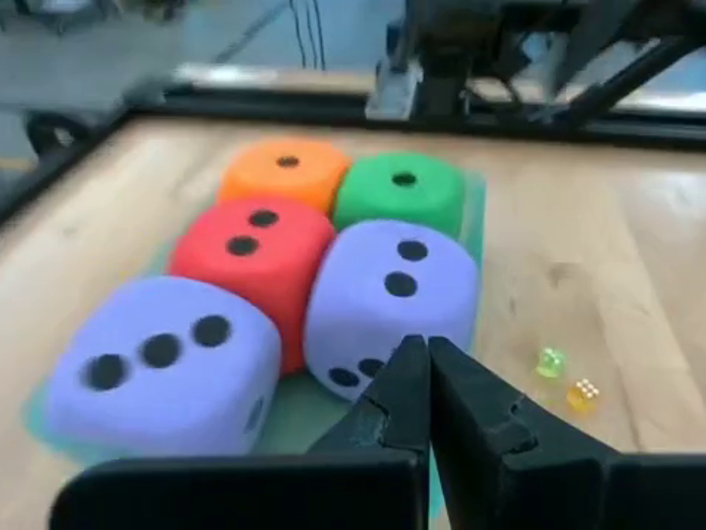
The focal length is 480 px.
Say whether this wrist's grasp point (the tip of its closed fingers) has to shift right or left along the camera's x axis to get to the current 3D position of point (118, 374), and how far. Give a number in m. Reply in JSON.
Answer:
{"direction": "left", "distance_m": 0.113}

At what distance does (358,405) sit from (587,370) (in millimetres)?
267

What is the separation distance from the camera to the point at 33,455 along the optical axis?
0.267m

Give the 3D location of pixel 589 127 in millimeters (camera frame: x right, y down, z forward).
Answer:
(257, -150, 502)

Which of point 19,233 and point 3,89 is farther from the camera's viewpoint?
point 3,89

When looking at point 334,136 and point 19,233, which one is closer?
point 19,233

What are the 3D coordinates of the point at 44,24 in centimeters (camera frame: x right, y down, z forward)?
(-242.6, -190.0, 390.0)

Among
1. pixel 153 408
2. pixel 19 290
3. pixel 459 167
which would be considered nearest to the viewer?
pixel 153 408

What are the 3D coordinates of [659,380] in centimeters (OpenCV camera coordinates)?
(19.0, 7.2, 28.1)

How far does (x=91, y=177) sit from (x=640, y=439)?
514mm

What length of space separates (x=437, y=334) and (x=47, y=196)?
0.415 m

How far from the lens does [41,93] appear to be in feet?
9.335

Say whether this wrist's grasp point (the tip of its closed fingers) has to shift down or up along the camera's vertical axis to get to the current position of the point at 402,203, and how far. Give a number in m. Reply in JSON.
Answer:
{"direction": "up", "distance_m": 0.058}

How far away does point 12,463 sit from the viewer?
264 mm

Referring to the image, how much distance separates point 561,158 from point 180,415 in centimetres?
45.0

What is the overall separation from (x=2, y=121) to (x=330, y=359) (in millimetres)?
3037

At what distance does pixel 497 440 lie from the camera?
0.061 metres

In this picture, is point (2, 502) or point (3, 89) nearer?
point (2, 502)

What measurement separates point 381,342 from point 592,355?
157mm

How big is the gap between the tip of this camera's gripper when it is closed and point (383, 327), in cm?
11.9

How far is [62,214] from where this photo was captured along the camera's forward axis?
1.443ft

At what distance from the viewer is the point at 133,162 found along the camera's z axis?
508mm

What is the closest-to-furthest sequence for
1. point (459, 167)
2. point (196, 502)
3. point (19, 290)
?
point (196, 502)
point (19, 290)
point (459, 167)

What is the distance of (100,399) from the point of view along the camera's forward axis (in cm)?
19.6

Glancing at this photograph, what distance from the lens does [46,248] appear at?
0.404 meters

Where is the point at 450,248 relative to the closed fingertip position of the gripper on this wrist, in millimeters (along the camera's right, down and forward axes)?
(37, -29, 149)

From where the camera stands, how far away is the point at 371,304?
23.0cm
